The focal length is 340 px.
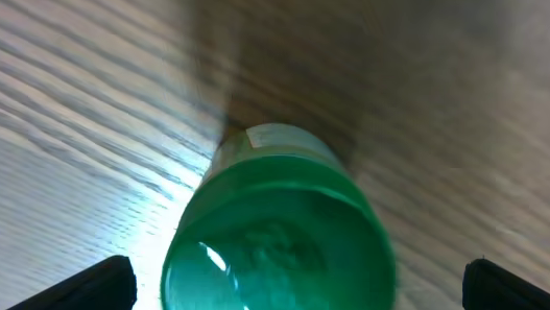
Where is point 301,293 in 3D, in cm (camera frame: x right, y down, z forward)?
(0.7, 3.8, 9.3)

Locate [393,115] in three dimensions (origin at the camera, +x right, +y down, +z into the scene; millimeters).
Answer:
(60, -20, 167)

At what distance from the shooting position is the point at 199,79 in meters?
0.159

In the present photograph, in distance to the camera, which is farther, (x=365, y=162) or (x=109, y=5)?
(x=365, y=162)

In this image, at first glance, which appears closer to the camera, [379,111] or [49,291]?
[49,291]

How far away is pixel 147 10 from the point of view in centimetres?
15.1

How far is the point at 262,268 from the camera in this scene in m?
0.090

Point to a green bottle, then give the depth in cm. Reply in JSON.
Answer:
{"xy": [279, 255], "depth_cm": 9.0}

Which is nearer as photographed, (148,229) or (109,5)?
(109,5)

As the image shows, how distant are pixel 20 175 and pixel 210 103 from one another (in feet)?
0.317

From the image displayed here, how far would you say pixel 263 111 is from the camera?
0.164 meters

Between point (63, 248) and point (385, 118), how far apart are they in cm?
17.6

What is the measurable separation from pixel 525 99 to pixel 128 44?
197 mm

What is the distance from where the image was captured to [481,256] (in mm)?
190

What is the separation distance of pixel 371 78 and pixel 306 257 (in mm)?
104

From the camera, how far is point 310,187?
8.6 centimetres

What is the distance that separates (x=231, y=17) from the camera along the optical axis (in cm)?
15.3

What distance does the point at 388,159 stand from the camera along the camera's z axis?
17.3cm
